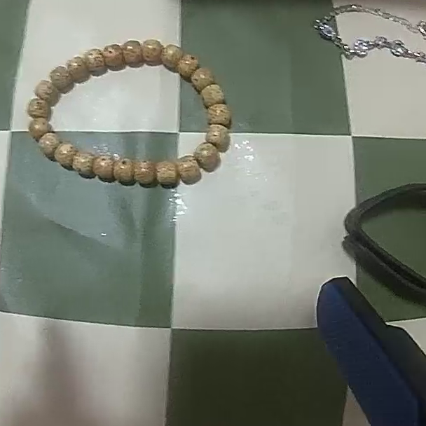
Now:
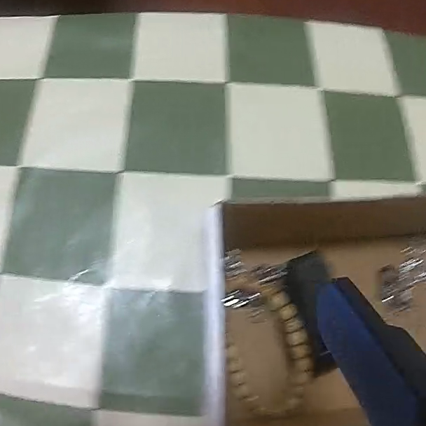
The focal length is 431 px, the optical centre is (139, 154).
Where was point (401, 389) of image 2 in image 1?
on the gripper
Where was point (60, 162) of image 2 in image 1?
out of view
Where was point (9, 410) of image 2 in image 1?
out of view
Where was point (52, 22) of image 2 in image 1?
out of view
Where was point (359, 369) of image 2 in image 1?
on the gripper
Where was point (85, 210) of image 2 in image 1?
out of view
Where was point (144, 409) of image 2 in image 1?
out of view
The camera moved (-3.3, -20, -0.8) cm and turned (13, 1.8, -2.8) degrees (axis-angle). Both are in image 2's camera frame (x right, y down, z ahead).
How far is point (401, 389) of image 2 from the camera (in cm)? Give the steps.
In image 1: it moves with the camera, so can't triangulate
Estimated depth ≈ 6.5 cm
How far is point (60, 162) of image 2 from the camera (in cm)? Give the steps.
In image 1: out of view, so can't triangulate
Estimated depth ≈ 31.1 cm
